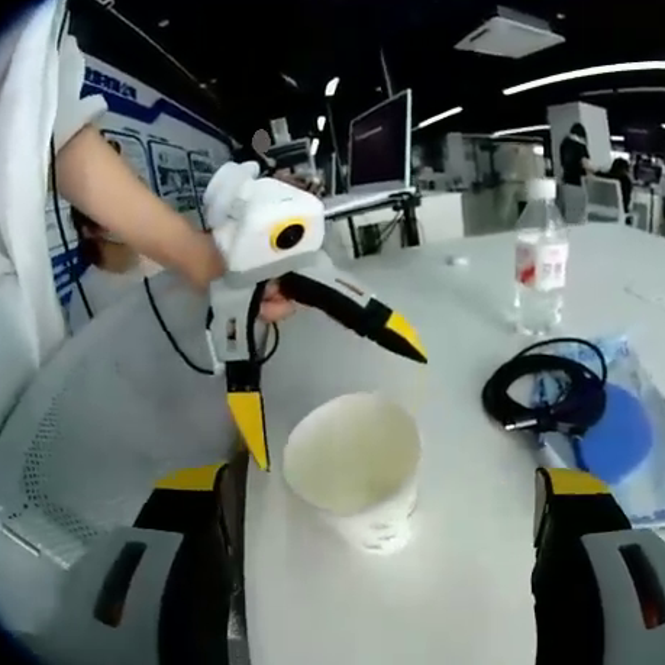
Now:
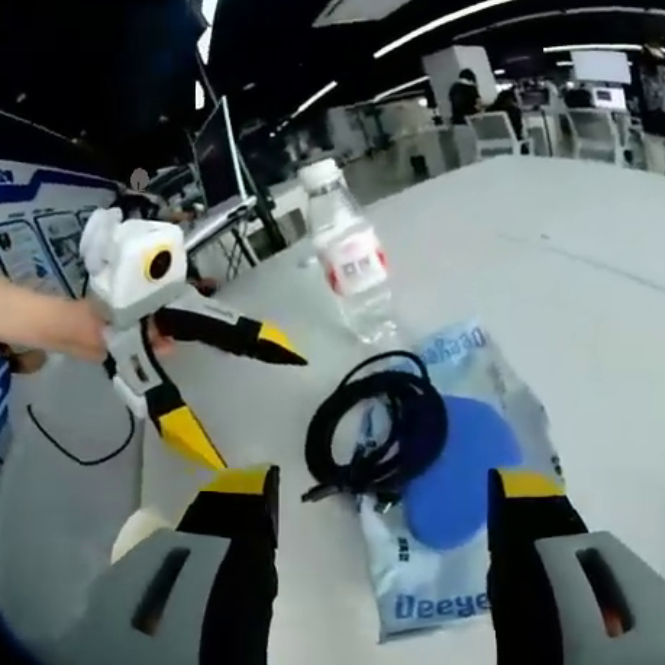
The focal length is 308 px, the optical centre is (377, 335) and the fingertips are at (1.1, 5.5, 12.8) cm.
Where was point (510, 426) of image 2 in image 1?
[644, 409]
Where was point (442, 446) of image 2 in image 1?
[602, 413]
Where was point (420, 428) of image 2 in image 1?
[589, 395]
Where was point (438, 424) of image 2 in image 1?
[600, 398]
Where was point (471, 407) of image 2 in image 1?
[619, 392]
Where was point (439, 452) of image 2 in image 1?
[601, 415]
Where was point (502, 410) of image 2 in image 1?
[638, 398]
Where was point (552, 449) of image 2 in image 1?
out of view
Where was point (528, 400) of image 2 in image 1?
[656, 395]
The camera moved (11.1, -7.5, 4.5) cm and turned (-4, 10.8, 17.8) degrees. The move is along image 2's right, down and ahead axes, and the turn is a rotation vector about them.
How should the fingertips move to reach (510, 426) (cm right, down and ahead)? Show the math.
Same point in image 1: (644, 409)
Lens distortion: too large to triangulate
Depth by eye ≈ 17.6 cm
Right of the camera ≈ 8.4 cm
Down from the camera ≈ 5.8 cm
Offset = (right, down, depth) − fingertips = (8.4, 5.8, 17.6) − (1.1, 5.5, 12.8) = (7.3, 0.3, 4.8) cm
Between the fingers? no
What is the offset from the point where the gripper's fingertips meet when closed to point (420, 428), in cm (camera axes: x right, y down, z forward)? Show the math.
Same point in image 1: (589, 395)
Lens distortion: large, but it has little effect on this depth
Corrected for the turn = (589, 395) rotated by (4, -10.8, -17.8) degrees = (516, 316)
Disparity in y = 316 − 428 = -112 px
Pixels from centre = 316 − 335 = -19 px
Depth = (focal length × move down − pixels from centre × move ahead) / disparity = (308 × (-7.5) − (-19) × 4.5) / (-112) = (-2310 − (-85.5)) / (-112) = -2224.5 / (-112) = 19.9 cm
Right of the camera ≈ 2.9 cm
Down from the camera ≈ 6.2 cm
Offset = (right, down, depth) − fingertips = (2.9, 6.2, 19.9) − (1.1, 5.5, 12.8) = (1.8, 0.7, 7.1) cm
Between the fingers? no
